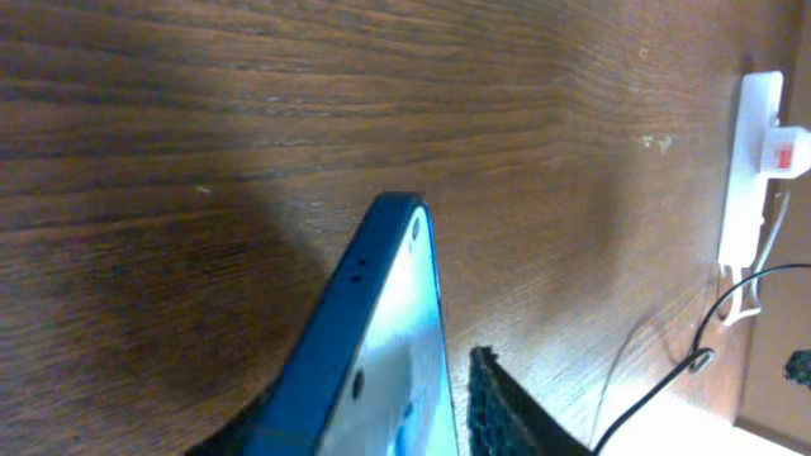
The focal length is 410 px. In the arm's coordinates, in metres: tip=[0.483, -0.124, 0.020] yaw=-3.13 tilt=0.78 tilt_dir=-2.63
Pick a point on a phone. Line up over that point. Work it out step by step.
Phone: pixel (379, 342)
Spot straight below the gripper: (401, 374)
Gap right in the picture: about -0.019 m
Gap up in the picture: about 0.017 m
Picture right, in the arm's axes = (cos(yaw), sin(yaw)) = (cos(-3.13), sin(-3.13)) = (-1.000, -0.012)
Picture up, in the arm's axes = (-sin(yaw), cos(yaw)) = (0.012, -1.000)
Move = gap right * picture right + gap up * picture up = -0.019 * (-1.000, -0.012) + 0.017 * (0.012, -1.000) = (0.019, -0.017) m
New position = tip + move = (0.483, -0.124) + (0.019, -0.017) = (0.502, -0.141) m
Length of the move = sqrt(0.019^2 + (-0.017)^2) = 0.025 m
Lined up already (within 0.02 m)? 0.025 >= 0.02, so no
